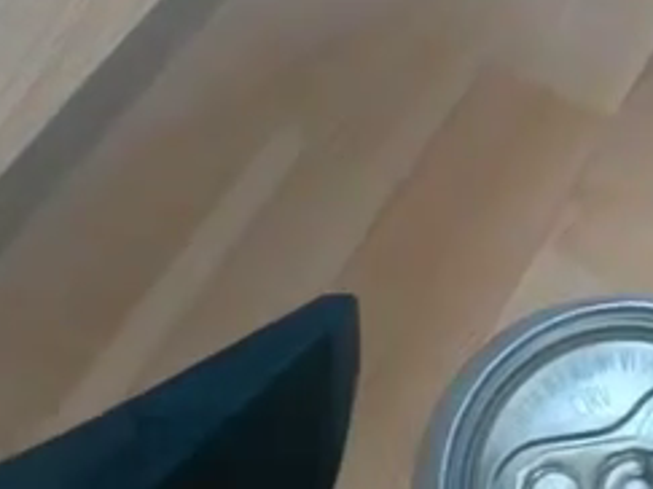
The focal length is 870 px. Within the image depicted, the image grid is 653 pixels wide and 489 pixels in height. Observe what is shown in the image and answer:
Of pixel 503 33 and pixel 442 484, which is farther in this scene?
pixel 503 33

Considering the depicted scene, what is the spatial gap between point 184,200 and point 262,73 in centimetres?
4.9

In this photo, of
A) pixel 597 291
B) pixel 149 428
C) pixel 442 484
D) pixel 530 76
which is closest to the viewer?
pixel 149 428

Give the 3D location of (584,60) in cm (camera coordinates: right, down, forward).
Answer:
(8.5, -6.1, 27.6)

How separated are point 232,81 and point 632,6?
5.41 inches

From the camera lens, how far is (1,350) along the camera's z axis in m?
0.282

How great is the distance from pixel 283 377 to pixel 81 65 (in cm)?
6.5

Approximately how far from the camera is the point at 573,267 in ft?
0.827

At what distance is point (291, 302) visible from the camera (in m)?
0.268

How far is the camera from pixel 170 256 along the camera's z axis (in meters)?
0.282

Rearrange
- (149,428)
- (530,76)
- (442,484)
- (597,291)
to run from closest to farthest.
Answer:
(149,428), (442,484), (597,291), (530,76)

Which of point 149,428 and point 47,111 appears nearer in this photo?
point 149,428

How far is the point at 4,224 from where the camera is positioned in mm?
127

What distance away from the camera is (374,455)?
247 millimetres

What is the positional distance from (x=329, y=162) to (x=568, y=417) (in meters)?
0.173

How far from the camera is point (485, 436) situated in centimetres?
12.3

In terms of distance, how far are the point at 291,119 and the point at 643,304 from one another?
0.598 ft

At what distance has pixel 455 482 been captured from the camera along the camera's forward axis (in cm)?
12.3

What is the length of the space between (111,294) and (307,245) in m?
0.059

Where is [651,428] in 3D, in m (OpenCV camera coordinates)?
(0.045, 0.026, 0.117)

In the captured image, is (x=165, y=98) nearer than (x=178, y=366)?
No

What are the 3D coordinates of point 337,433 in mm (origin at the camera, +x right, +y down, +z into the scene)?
(2, 21, 100)

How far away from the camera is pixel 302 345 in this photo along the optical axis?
9.2 centimetres
